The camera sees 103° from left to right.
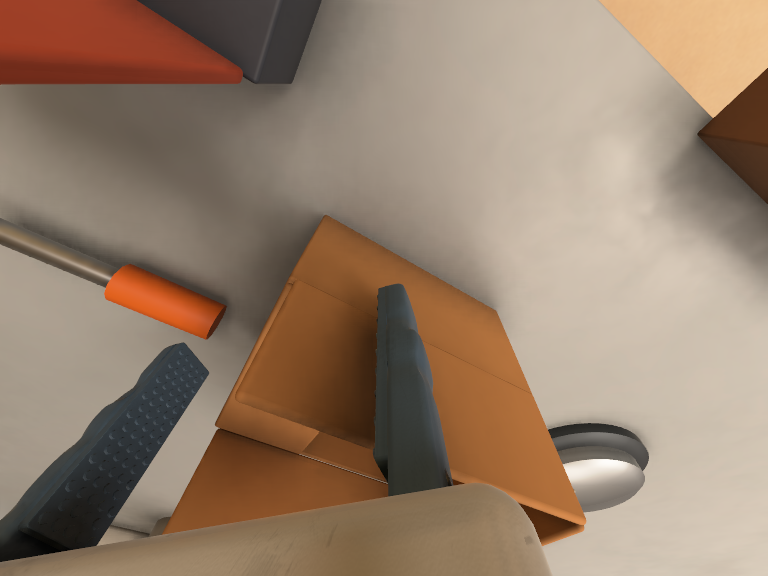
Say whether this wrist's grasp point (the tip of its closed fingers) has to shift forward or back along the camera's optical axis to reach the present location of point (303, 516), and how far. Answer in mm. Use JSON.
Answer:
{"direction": "back", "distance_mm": 84}

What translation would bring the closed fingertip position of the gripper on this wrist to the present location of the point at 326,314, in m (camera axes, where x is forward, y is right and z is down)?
(-0.009, -0.024, 0.002)

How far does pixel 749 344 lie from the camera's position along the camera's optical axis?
250 millimetres

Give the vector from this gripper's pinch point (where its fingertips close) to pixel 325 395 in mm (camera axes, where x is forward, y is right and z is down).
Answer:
(-38, -19, 26)

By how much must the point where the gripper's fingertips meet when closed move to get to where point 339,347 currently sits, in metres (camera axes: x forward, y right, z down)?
(-0.019, -0.017, 0.014)

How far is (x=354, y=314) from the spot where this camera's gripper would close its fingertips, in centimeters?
1.4

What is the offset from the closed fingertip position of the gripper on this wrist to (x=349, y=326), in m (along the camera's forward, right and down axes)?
(-0.007, -0.015, 0.007)

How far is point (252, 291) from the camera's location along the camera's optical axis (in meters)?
0.240

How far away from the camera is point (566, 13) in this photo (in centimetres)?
14.3

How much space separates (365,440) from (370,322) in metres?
0.054

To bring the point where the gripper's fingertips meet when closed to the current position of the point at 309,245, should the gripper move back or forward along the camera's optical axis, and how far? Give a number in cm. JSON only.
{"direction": "forward", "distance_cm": 2.6}

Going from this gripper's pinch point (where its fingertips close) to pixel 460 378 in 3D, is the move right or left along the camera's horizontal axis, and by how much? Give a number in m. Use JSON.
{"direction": "right", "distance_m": 0.036}

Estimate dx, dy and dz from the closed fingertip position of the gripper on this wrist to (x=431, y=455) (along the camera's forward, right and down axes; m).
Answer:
(-0.073, 0.010, 0.026)

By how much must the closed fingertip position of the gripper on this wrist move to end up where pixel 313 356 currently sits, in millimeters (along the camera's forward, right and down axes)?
(-29, -25, 15)

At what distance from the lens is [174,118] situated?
174 mm

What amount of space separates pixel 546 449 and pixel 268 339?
0.438 feet

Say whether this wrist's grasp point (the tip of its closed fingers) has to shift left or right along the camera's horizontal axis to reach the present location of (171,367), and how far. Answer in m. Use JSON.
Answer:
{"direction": "left", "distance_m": 0.094}

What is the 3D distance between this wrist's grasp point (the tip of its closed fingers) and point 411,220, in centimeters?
8.7

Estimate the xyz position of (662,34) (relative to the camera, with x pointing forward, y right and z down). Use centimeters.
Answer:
(71.7, 65.5, -59.7)
